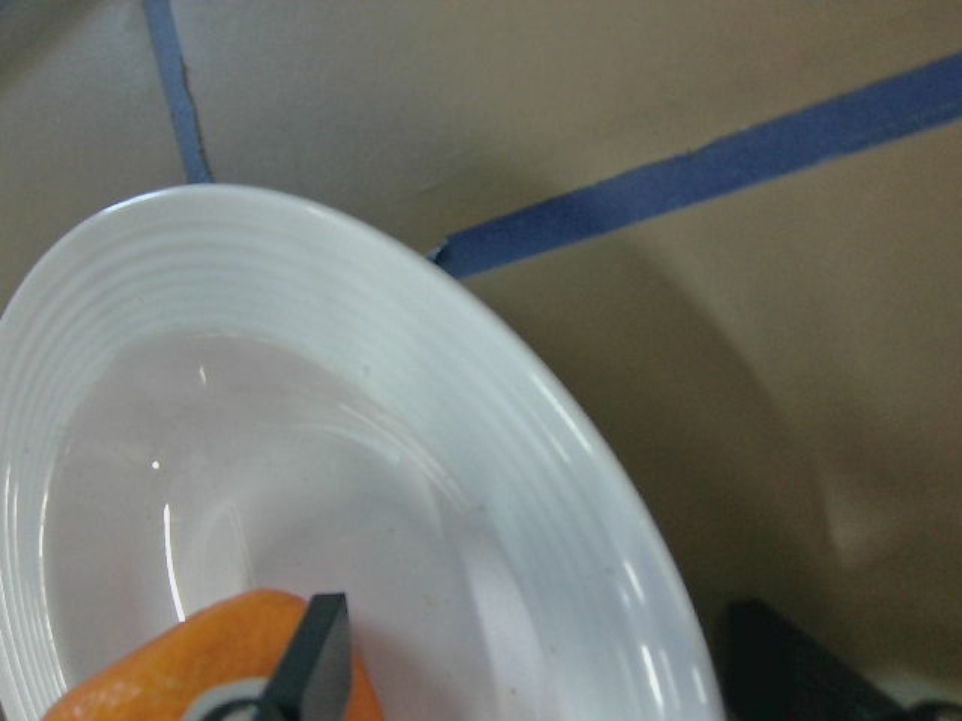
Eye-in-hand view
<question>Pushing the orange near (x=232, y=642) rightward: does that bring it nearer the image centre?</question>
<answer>Yes.</answer>
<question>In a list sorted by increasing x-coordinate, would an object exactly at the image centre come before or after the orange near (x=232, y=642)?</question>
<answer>After.</answer>
